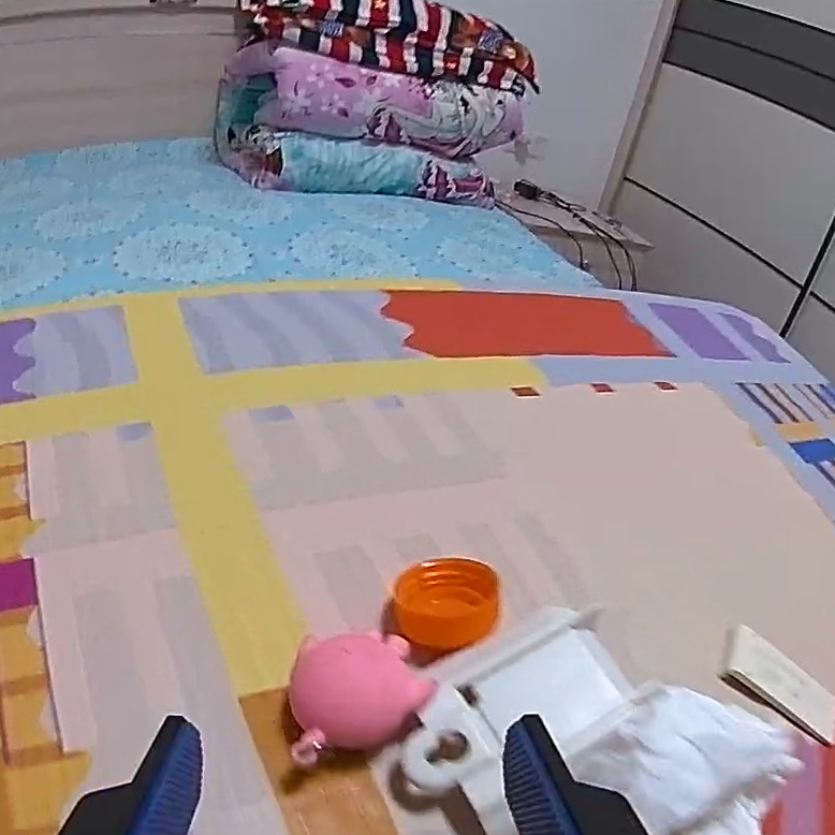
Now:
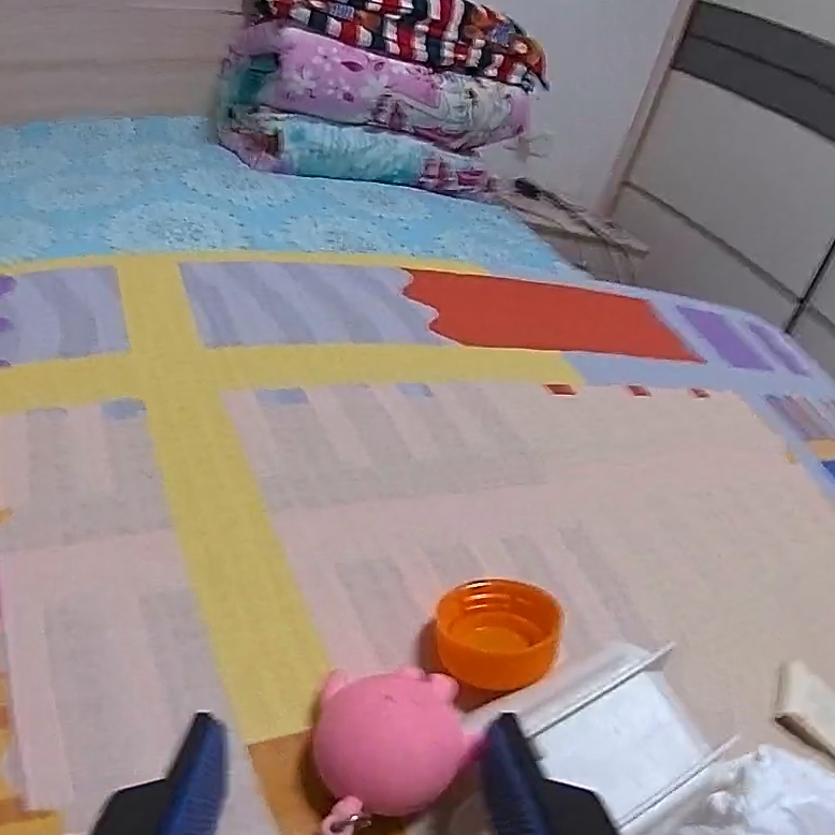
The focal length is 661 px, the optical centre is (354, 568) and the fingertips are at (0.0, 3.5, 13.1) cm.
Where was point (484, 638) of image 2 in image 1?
[437, 607]
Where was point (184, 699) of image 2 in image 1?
[187, 664]
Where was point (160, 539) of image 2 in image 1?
[167, 537]
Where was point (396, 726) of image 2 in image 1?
[353, 674]
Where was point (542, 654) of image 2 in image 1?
[482, 616]
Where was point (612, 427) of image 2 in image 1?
[573, 423]
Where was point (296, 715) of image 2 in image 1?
[280, 674]
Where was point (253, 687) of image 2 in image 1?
[244, 653]
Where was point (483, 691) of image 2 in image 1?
[433, 649]
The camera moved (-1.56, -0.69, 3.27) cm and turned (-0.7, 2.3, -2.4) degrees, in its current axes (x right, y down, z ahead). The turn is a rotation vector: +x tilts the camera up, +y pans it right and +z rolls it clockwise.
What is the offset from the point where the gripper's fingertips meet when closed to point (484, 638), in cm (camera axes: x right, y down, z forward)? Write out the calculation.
Match in image 1: (437, 607)
Lens distortion: small
Without the rotation = (437, 607) rotated by (0.7, -2.3, 2.4) degrees = (409, 602)
Shift in x = 409 - 484 = -75 px
Pixels from centre = 409 - 354 = 55 px
Depth = (focal length * move right - pixels from centre * move ahead) / shift = (661 * (-1.56) - 55 * 3.27) / (-75) = (-1031.16 - 179.85) / (-75) = -1211.01 / (-75) = 16.1 cm
Right of the camera = (x - centre x) * depth / focal length = (484 - 354) * 16.1 / 661 = 3.2 cm
Down from the camera = (y - centre y) * depth / focal length = (638 - 568) * 16.1 / 661 = 1.7 cm
From the fingertips = (right, down, depth) - fingertips = (3.2, 1.7, 16.1) - (0.0, 3.5, 13.1) = (3.2, -1.8, 3.0) cm
Between the fingers? no
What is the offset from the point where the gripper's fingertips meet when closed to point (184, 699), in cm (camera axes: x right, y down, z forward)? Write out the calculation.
Match in image 1: (187, 664)
Lens distortion: small
Without the rotation = (187, 664) rotated by (0.7, -2.3, 2.4) degrees = (155, 649)
Shift in y = 649 - 699 = -50 px
Pixels from centre = 649 - 568 = 81 px
Depth = (focal length * move down - pixels from centre * move ahead) / shift = (661 * (-0.69) - 81 * 3.27) / (-50) = (-456.09 - 264.87) / (-50) = -720.96 / (-50) = 14.4 cm
Right of the camera ≈ -3.9 cm
Down from the camera ≈ 3.0 cm
From the fingertips = (right, down, depth) - fingertips = (-3.9, 3.0, 14.4) - (0.0, 3.5, 13.1) = (-3.9, -0.5, 1.3) cm
Between the fingers? maybe
